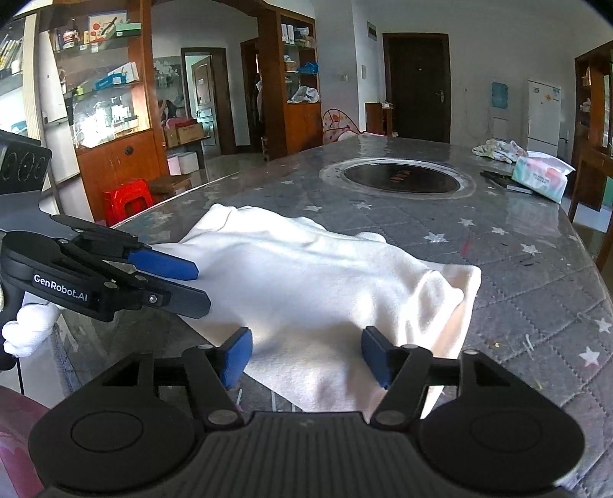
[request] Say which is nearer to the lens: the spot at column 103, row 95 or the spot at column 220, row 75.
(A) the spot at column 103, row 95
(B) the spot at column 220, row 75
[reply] A
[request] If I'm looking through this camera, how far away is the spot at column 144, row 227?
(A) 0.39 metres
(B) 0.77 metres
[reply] A
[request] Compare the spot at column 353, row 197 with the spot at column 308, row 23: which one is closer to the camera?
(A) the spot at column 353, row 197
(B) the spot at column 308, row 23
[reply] A
